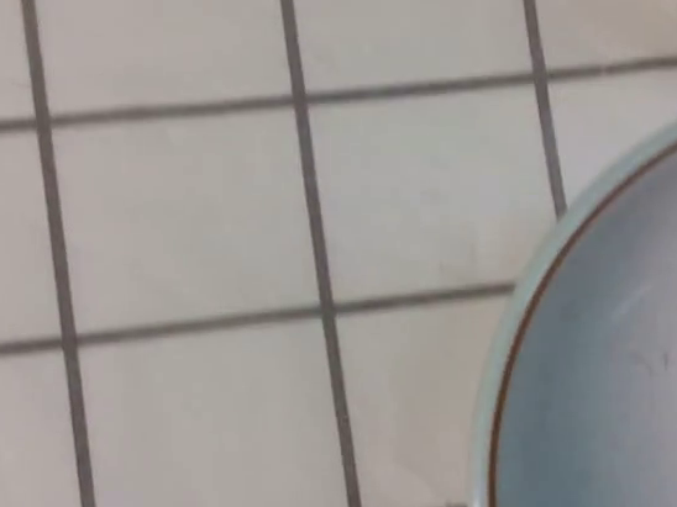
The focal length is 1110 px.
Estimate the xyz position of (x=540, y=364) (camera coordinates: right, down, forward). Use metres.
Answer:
(0.038, 0.021, 0.205)

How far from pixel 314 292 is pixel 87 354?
0.042 meters

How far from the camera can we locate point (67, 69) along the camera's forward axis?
0.209 metres

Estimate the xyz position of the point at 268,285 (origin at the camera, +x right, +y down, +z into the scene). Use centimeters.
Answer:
(-1.3, 0.6, 20.5)

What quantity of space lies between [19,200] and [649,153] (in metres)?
0.115

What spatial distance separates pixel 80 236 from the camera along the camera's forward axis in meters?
0.204

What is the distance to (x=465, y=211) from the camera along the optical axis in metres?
0.211

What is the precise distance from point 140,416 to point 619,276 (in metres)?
0.093

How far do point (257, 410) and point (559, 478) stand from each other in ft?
0.188

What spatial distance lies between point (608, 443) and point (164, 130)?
0.101m

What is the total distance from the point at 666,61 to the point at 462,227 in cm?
5.3

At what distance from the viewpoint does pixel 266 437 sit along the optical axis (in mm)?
201

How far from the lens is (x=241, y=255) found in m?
0.206

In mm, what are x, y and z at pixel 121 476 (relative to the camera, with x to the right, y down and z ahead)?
(-38, 40, 197)

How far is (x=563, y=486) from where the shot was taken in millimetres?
203

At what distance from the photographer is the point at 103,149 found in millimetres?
207

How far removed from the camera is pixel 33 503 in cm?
19.5

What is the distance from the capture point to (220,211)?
0.207 metres
